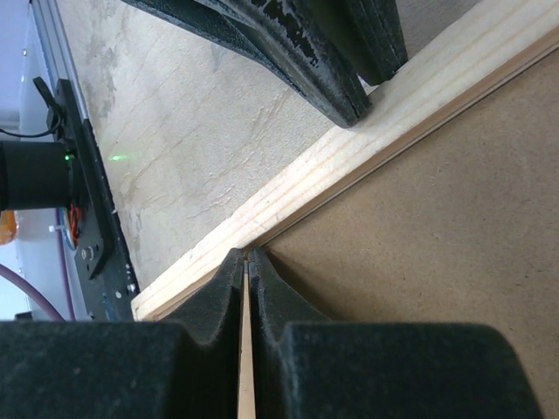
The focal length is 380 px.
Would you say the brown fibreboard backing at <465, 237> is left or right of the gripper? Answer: right
